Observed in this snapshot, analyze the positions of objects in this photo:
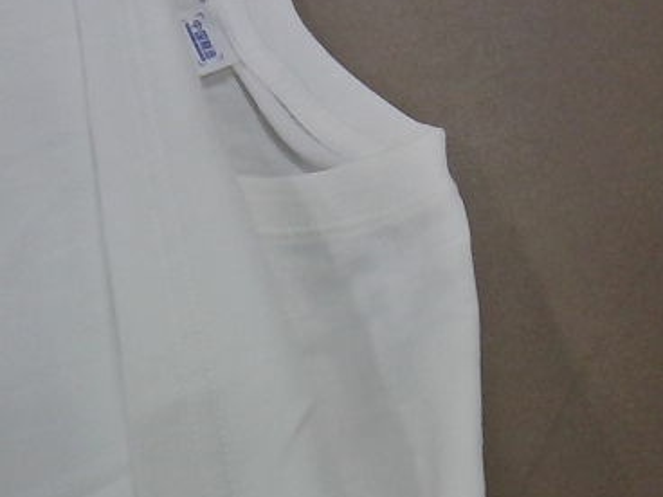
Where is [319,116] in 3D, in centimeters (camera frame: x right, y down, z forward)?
(-0.4, -4.5, 28.8)

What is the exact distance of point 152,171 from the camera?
0.280 m

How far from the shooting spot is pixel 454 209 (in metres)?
0.259

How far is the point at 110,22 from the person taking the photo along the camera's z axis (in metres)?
0.317

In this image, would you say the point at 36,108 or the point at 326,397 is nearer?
the point at 326,397

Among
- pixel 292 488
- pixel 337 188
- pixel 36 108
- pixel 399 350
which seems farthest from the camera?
pixel 36 108

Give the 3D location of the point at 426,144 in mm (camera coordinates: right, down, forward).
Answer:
(31, -34, 280)

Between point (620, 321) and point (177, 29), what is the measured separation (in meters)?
0.186

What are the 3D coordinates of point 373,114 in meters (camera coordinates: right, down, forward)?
(0.014, -0.045, 0.286)

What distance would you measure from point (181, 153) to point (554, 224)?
0.124 metres

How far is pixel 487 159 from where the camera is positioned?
278 mm

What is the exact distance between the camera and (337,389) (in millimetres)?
243

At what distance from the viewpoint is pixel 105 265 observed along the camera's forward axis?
0.271m

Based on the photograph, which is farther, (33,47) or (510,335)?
(33,47)

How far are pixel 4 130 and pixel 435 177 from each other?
155 mm

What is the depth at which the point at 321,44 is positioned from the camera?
0.305 metres

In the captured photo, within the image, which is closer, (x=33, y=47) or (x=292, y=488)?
(x=292, y=488)

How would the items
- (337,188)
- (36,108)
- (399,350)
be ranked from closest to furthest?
(399,350) → (337,188) → (36,108)

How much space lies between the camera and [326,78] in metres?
0.294

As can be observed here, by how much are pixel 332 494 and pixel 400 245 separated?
0.080 meters

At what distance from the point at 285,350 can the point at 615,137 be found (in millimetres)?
131

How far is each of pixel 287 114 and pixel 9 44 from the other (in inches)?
4.53

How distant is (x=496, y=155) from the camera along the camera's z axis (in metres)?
0.278
